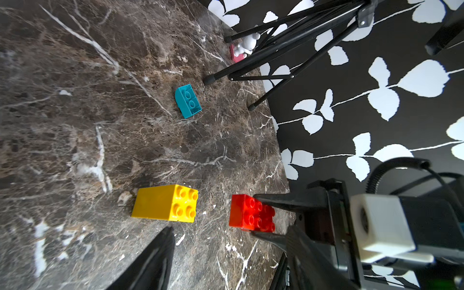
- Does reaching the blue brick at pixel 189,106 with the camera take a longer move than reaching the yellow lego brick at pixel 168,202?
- yes
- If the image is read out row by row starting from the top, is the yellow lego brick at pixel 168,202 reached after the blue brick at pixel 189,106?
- yes
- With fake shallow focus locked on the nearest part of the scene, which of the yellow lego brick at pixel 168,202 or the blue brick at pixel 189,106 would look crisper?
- the yellow lego brick
